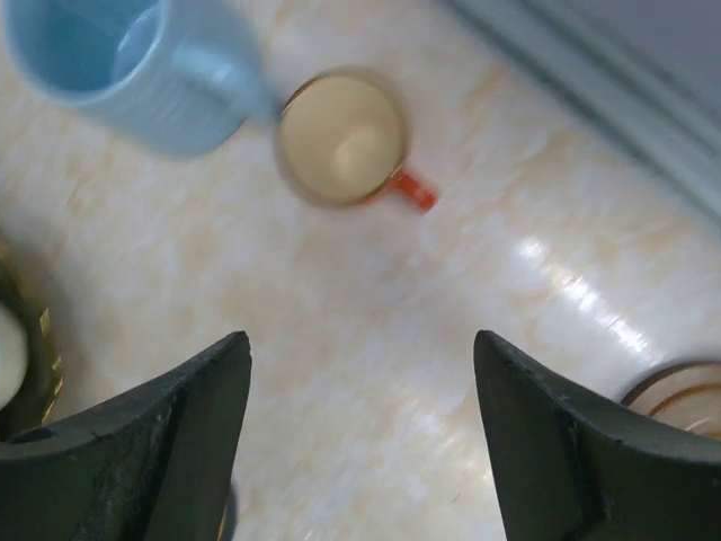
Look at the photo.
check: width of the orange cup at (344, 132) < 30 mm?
no

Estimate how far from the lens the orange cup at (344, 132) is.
Seen from the camera, the orange cup at (344, 132) lies at a depth of 233 mm.

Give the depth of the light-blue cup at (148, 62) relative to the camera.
From where the picture was taken, the light-blue cup at (148, 62) is about 218 mm away.

